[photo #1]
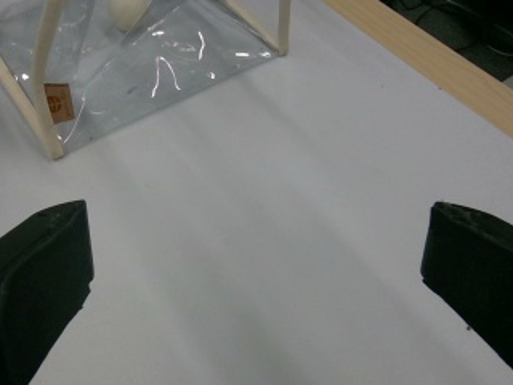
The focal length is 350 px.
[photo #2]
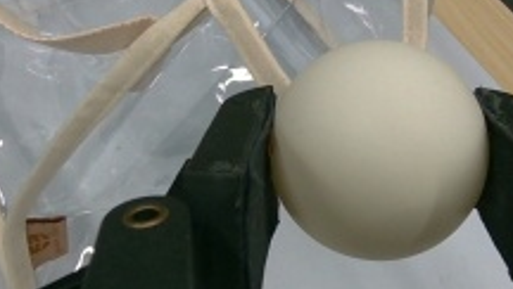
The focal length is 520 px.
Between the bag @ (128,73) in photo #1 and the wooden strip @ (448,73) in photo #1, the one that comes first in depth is the bag.
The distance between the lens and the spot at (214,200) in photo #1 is 0.269 m.
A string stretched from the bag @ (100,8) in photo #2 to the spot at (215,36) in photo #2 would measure 0.087 m.
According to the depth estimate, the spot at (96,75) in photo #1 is 0.319 m from the camera.
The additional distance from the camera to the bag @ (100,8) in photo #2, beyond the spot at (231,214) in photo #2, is 0.322 m.
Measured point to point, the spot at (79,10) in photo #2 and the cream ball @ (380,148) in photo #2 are 0.361 m apart.
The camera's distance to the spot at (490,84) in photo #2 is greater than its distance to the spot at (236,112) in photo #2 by 0.293 m.
